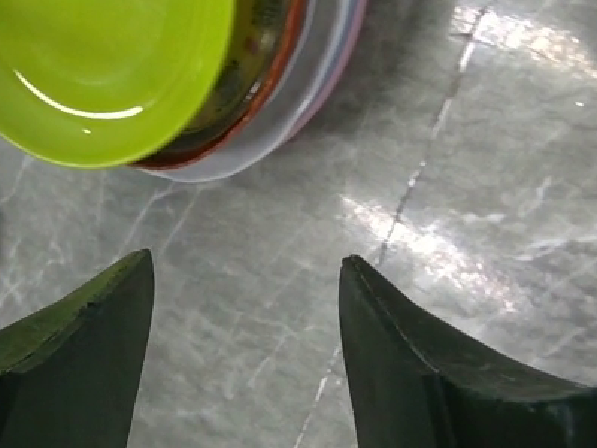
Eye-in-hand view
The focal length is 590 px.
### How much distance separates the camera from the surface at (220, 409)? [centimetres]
roughly 37.7 cm

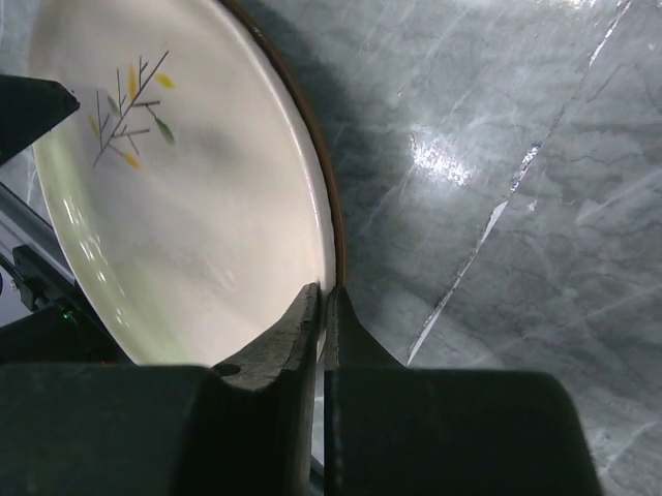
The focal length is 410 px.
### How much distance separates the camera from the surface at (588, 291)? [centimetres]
roughly 13.0 cm

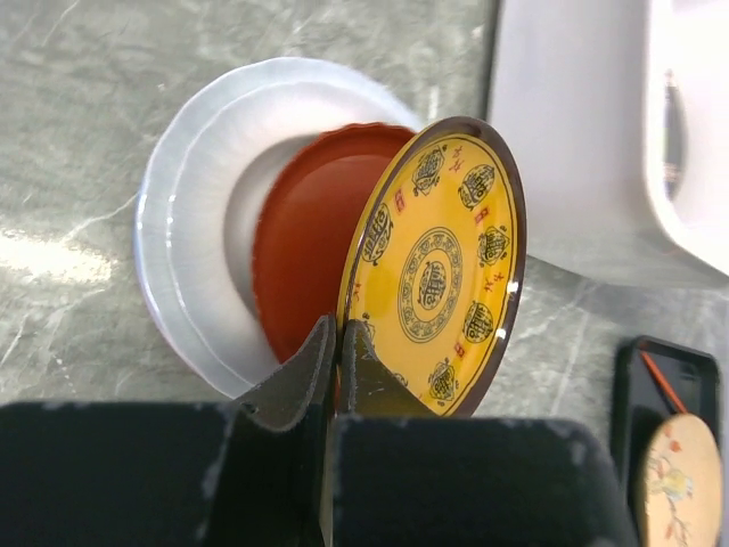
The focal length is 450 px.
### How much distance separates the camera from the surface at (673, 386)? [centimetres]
roughly 58.2 cm

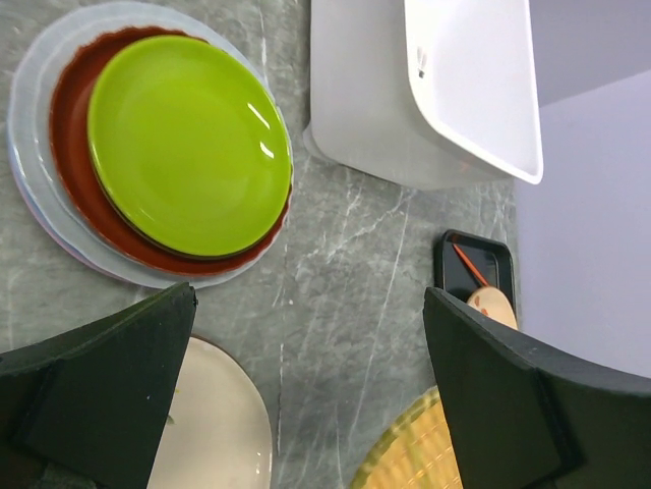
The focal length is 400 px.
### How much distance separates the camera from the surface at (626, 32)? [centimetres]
roughly 65.3 cm

